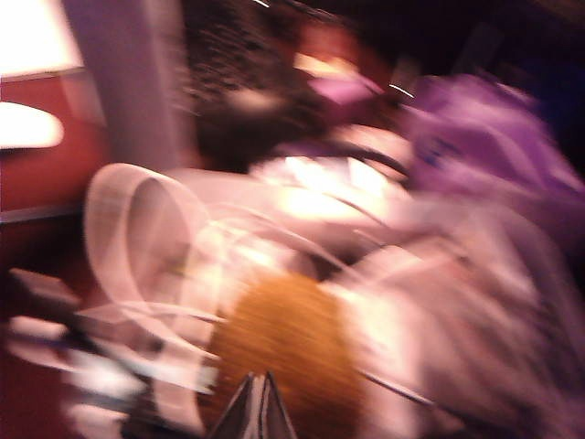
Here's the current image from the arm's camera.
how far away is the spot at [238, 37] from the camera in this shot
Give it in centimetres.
Close to 46.5 cm.
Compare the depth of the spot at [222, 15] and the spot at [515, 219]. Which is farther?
The spot at [222, 15] is more distant.
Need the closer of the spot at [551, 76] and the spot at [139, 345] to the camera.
the spot at [139, 345]
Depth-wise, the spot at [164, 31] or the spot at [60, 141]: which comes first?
That's the spot at [164, 31].
